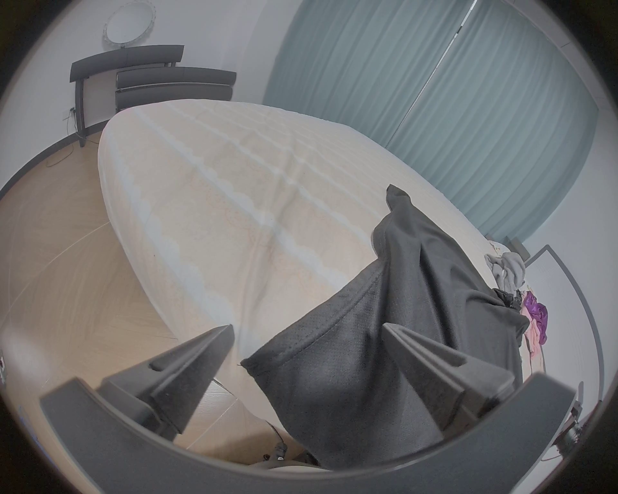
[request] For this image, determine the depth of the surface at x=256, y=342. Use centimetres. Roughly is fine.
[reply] Looks like 8cm.
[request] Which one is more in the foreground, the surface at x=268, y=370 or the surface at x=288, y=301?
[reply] The surface at x=268, y=370 is nearer.
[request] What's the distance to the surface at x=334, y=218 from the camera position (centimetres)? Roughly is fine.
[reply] 18cm or so.
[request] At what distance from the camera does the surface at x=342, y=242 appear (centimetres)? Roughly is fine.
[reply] The depth is 16cm.
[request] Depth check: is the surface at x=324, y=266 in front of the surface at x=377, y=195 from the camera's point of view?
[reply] yes
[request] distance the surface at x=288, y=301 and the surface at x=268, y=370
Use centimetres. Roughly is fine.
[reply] Roughly 4cm in a straight line.
